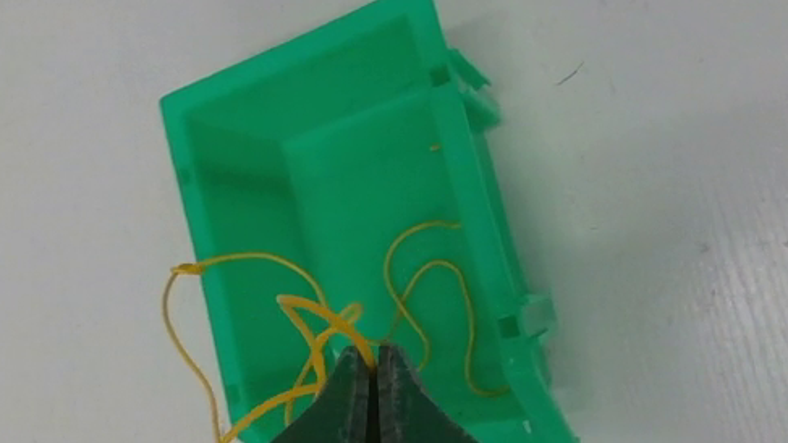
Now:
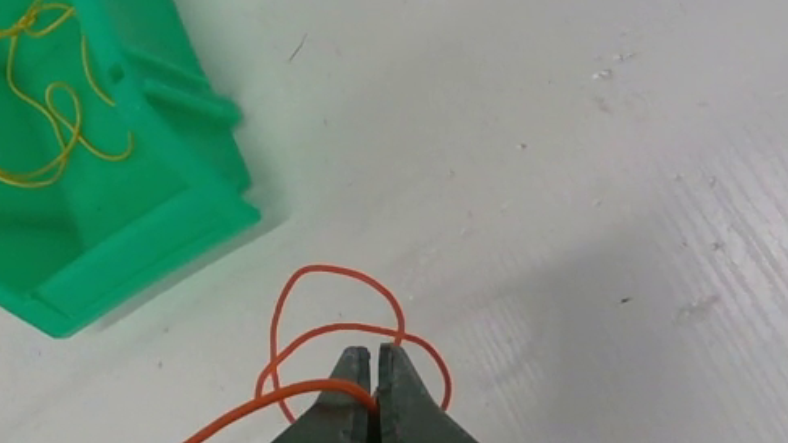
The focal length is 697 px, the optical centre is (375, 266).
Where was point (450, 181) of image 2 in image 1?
[701, 254]
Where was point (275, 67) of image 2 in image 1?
[540, 87]
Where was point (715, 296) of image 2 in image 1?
out of view
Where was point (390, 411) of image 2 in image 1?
on the gripper
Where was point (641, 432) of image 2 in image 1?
out of view
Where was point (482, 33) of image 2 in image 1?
[779, 115]
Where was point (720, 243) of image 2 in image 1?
out of view
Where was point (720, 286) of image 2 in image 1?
out of view
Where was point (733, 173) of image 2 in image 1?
out of view
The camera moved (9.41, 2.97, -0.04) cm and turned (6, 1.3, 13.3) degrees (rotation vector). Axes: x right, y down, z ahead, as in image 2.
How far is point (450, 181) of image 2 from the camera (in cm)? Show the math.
In image 1: (701, 254)
Lens distortion: small
With the camera's turn undone = (701, 254) rotated by (-6, -1.3, -13.3) degrees = (678, 254)
Disparity in x = 678 - 450 = 228 px
Pixels from centre = 678 - 375 = 303 px
Depth = (focal length * move right - pixels from centre * move ahead) / disparity = (697 * 9.41 - 303 * (-0.04)) / 228 = (6558.77 - (-12.12)) / 228 = 6570.89 / 228 = 28.8 cm
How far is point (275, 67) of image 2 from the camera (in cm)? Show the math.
In image 1: (540, 87)
Lens distortion: small
With the camera's turn undone = (540, 87) rotated by (-6, -1.3, -13.3) degrees = (484, 133)
Disparity in x = 484 - 275 = 209 px
Pixels from centre = 484 - 375 = 109 px
Depth = (focal length * move right - pixels from centre * move ahead) / disparity = (697 * 9.41 - 109 * (-0.04)) / 209 = (6558.77 - (-4.36)) / 209 = 6563.13 / 209 = 31.4 cm
